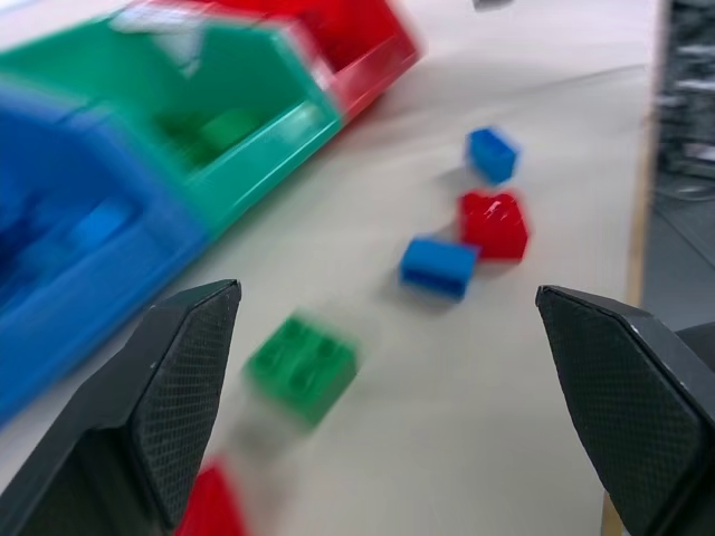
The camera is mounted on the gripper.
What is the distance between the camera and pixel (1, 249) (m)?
0.230 meters.
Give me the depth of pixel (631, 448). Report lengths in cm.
6.9 centimeters.
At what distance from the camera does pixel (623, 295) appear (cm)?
19.0 centimeters.
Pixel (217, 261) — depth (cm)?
22.8 centimeters.
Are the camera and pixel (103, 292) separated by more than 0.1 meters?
Yes.
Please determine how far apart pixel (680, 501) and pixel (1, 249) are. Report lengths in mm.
292 millimeters.
